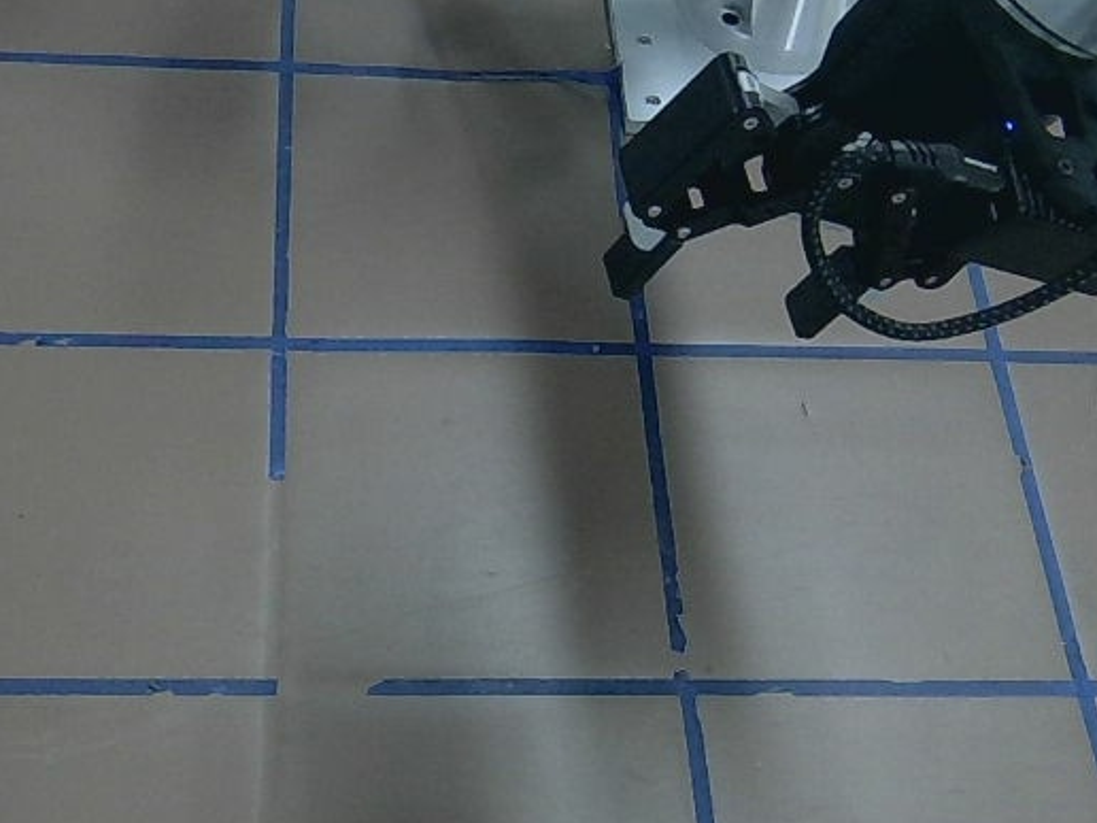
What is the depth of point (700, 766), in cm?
83.8
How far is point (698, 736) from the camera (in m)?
0.85
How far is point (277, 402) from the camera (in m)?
0.94
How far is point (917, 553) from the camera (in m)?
0.91
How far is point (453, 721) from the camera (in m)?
0.84
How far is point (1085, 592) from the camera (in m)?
0.90
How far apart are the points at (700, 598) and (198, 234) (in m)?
0.41
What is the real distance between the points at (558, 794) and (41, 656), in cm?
30.6
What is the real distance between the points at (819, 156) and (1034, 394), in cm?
54.5
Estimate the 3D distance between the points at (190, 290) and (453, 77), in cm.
26.8
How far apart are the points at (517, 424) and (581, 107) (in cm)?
28.1
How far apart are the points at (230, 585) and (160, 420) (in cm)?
12.8
